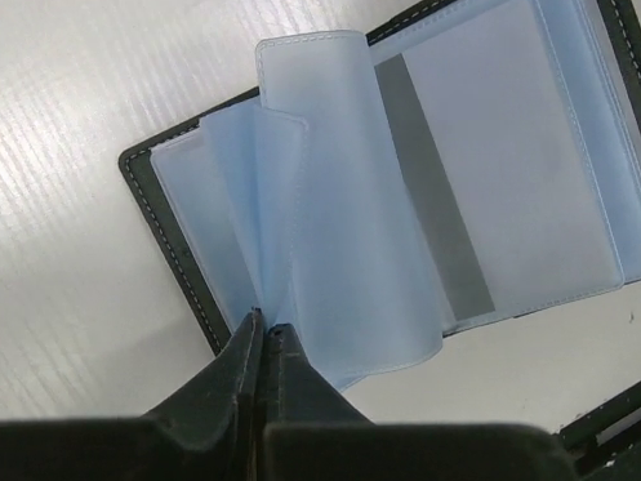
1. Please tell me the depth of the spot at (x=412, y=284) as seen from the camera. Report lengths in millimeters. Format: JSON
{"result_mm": 147}
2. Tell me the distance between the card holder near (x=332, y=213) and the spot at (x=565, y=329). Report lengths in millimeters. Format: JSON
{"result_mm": 149}
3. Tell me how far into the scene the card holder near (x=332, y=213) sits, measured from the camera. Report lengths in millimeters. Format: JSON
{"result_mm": 141}
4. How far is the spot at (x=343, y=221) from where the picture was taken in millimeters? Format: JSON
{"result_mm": 141}
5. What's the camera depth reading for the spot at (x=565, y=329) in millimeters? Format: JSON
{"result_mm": 231}
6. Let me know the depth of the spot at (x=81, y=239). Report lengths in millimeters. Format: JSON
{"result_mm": 168}
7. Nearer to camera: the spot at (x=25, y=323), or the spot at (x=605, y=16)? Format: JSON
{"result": "spot at (x=605, y=16)"}
